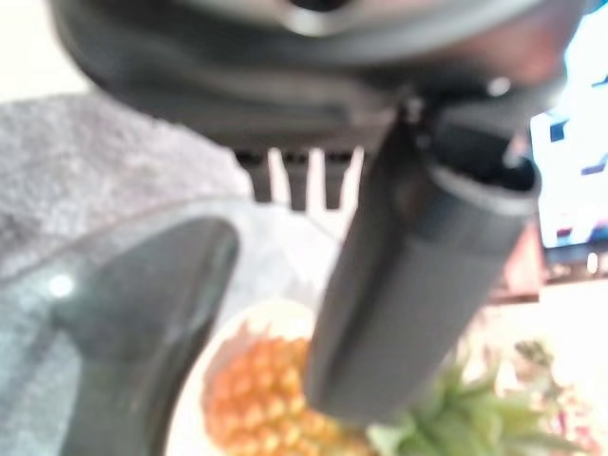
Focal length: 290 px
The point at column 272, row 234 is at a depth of 30.1 centimetres.
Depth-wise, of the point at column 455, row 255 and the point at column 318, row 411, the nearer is the point at column 455, row 255.
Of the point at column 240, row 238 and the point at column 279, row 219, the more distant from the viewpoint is the point at column 279, row 219.
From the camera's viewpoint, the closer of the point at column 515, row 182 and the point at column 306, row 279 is the point at column 515, row 182.
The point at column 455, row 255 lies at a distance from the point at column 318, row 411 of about 6.1 centimetres.
